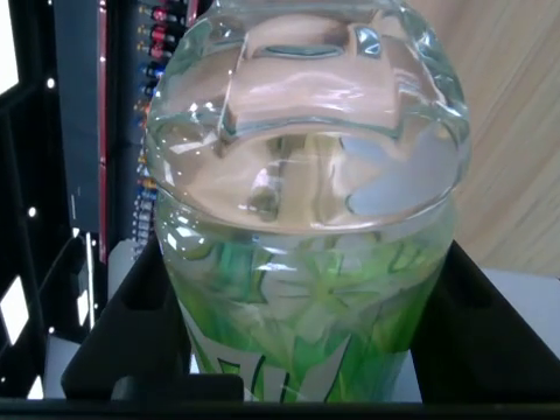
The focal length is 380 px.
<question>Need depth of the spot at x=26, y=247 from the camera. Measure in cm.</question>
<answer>About 321.1 centimeters</answer>
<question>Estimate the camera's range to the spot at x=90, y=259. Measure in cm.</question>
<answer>About 411.4 centimeters</answer>
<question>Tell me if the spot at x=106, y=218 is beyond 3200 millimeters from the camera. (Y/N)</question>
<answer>N</answer>
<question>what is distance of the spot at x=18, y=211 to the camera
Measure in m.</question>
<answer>About 3.058 meters</answer>
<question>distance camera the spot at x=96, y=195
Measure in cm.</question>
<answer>About 201.8 centimeters</answer>
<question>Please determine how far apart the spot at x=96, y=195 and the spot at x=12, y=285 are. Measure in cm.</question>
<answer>About 181.7 centimeters</answer>
